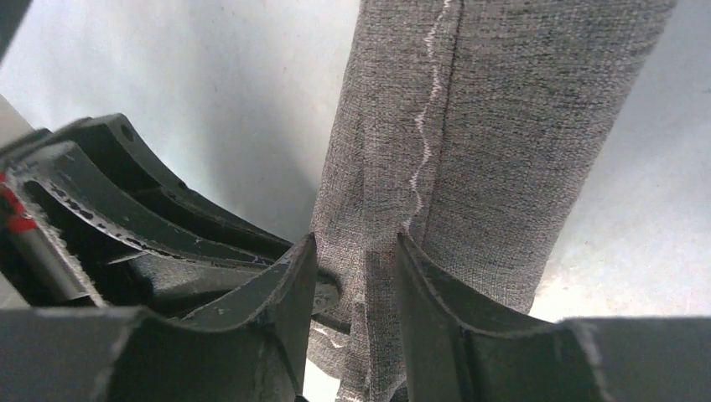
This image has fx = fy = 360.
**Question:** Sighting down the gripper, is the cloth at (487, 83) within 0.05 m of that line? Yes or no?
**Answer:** no

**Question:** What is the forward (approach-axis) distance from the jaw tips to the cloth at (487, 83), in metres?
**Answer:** 0.009 m

